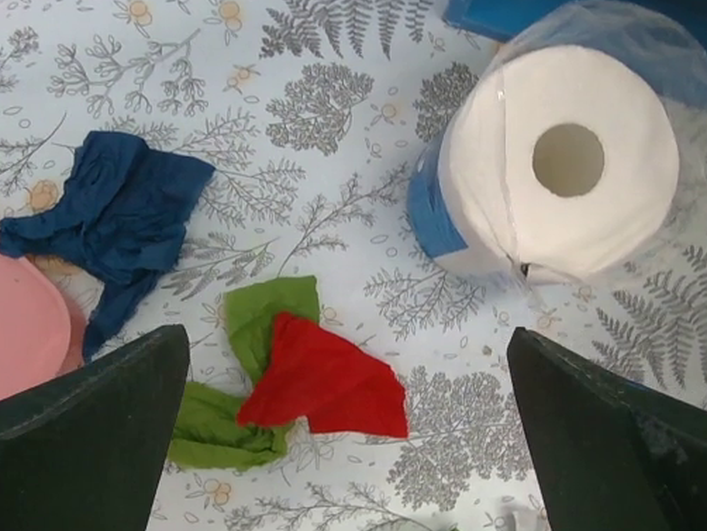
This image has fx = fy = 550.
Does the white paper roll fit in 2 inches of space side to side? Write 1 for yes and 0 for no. 0
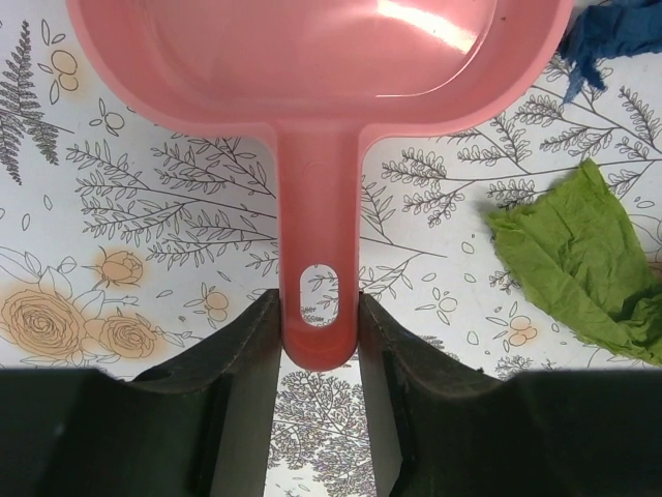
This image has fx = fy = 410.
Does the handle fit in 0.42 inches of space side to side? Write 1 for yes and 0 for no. 0
